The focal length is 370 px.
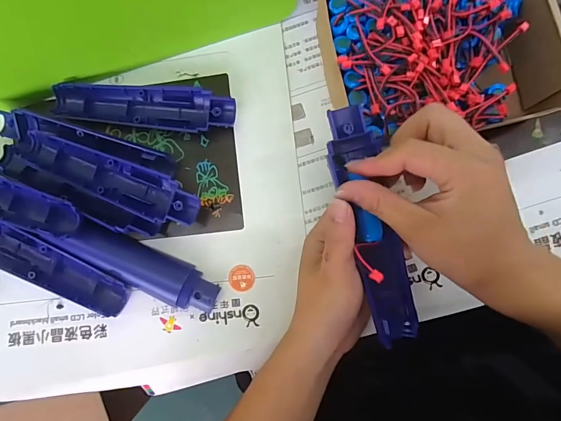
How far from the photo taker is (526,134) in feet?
1.078

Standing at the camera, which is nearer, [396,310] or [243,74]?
[396,310]

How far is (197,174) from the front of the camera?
331mm

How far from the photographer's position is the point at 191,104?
1.079ft

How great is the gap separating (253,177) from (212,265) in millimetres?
87

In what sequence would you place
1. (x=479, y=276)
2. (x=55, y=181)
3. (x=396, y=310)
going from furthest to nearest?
(x=55, y=181), (x=396, y=310), (x=479, y=276)

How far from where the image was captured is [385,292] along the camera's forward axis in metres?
0.264

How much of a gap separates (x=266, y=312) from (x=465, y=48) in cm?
25.9

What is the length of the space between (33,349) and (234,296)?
0.611ft

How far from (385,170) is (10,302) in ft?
1.130

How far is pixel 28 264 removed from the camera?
1.042ft

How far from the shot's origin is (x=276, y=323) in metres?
0.317

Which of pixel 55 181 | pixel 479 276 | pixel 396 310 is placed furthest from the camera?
pixel 55 181

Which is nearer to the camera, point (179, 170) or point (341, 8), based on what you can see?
point (341, 8)

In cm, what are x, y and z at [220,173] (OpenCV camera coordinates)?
(-5.5, -3.4, 33.2)

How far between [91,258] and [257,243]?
0.465 ft

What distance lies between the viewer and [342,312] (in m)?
0.260

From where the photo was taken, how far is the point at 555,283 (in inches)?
9.43

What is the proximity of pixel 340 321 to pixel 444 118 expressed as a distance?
0.490 ft

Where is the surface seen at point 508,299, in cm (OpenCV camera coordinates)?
(13.8, 5.4, 23.3)

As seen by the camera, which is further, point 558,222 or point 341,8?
point 558,222

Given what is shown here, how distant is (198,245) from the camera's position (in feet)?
1.074

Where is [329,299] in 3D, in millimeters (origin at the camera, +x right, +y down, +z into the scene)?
(34, 62, 259)
